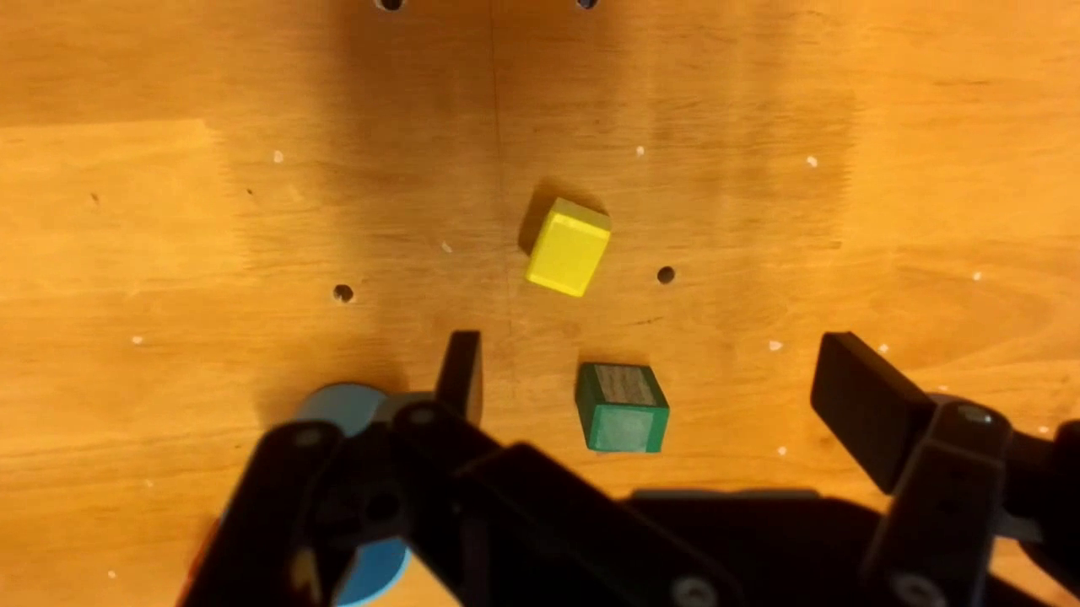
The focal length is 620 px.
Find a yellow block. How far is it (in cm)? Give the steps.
Pixel: (569, 249)
Endpoints: (550, 289), (586, 206)
Size in pixels = √((586 − 550)² + (289 − 206)²) = 90 px
Real size ≈ 3.9 cm
Depth = focal length × real size ÷ size in pixels = 620 × 3.9 ÷ 90 = 26.9 cm
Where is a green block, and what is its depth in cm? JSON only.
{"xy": [624, 409], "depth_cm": 28.0}
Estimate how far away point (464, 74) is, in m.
0.26
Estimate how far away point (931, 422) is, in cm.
11.6
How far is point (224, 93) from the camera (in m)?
0.26
